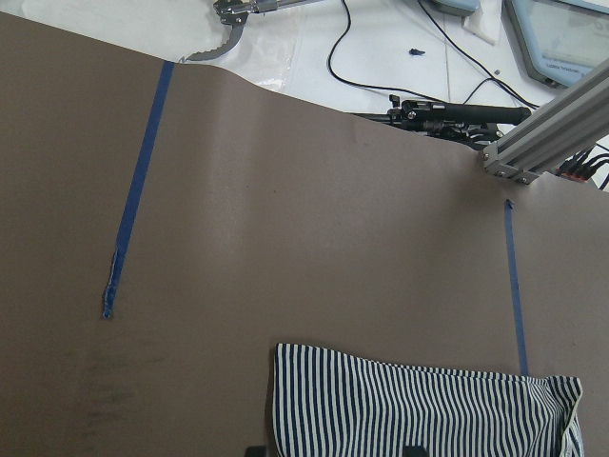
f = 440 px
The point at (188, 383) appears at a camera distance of 0.340m.
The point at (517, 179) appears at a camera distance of 0.530m.
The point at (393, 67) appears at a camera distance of 0.696m.
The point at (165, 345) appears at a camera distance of 0.344m.
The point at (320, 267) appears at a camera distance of 0.413m.
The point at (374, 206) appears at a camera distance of 0.458m.
